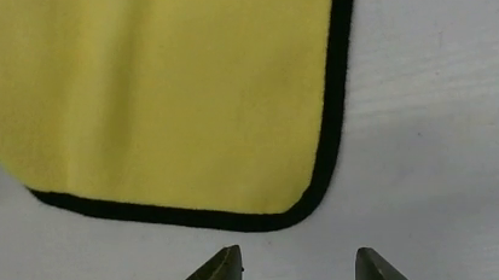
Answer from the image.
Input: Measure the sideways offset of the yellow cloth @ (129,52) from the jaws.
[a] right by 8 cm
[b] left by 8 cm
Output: b
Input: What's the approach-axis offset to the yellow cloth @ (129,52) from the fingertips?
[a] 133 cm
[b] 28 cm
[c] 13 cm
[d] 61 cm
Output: c
